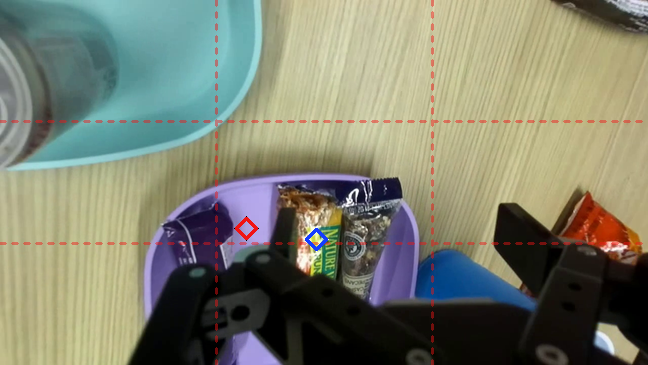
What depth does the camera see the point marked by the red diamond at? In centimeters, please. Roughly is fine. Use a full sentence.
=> From where the picture was taken, the point marked by the red diamond is about 26 centimetres away.
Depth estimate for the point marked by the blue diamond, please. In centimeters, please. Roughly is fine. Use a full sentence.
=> The depth of the point marked by the blue diamond is 25 centimetres.
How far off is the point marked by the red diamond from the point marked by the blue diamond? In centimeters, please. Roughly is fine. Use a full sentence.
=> The point marked by the blue diamond and the point marked by the red diamond sit about 5 centimetres from each other.
